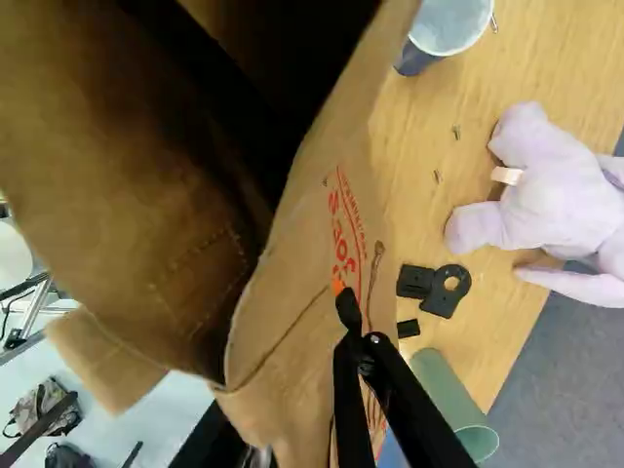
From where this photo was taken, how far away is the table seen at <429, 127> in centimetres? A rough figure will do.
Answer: 36
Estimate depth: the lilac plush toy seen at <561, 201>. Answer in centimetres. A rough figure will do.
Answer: 27
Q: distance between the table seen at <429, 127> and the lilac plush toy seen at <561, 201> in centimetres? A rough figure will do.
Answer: 20
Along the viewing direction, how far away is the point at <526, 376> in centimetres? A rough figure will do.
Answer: 49
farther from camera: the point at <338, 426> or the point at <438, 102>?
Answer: point at <438, 102>
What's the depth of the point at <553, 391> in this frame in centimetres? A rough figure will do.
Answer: 43
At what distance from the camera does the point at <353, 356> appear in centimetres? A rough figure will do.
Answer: 12
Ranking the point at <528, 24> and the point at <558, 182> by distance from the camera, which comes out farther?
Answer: point at <528, 24>
